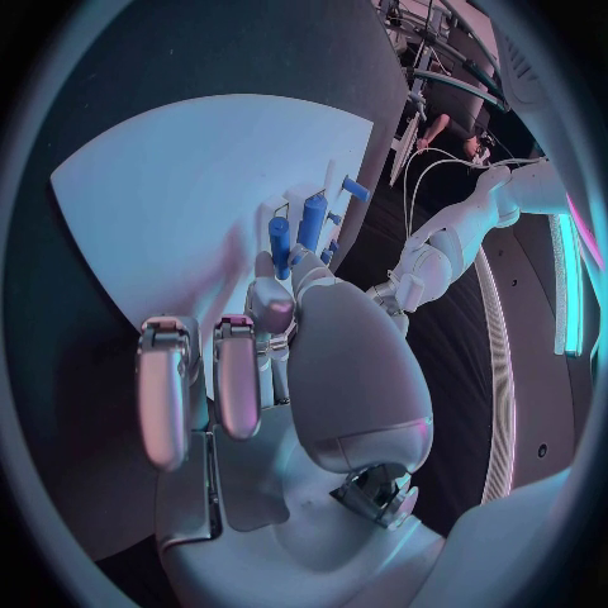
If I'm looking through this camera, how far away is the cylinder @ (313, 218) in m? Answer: 0.157 meters
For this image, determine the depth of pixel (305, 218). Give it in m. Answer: 0.157 meters
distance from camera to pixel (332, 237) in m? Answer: 0.344 meters
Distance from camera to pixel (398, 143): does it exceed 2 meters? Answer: no
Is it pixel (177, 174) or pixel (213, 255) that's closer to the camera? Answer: pixel (177, 174)
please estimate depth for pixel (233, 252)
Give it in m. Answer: 0.123 meters
